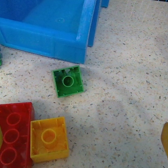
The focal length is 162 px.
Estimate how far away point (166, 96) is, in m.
0.201
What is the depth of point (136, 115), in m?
0.182
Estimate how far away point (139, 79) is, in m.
0.217
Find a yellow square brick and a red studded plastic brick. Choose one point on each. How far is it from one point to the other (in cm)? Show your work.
Yellow square brick: at (48, 138), depth ≈ 14.8 cm
Red studded plastic brick: at (12, 138), depth ≈ 14.2 cm
Difference in the image plane ≈ 3.1 cm
Depth difference = 14.8 - 14.2 = 0.6 cm
Total distance = √(difference in the image plane² + depth difference²) = √(3.1² + 0.6²) = 3.2 cm
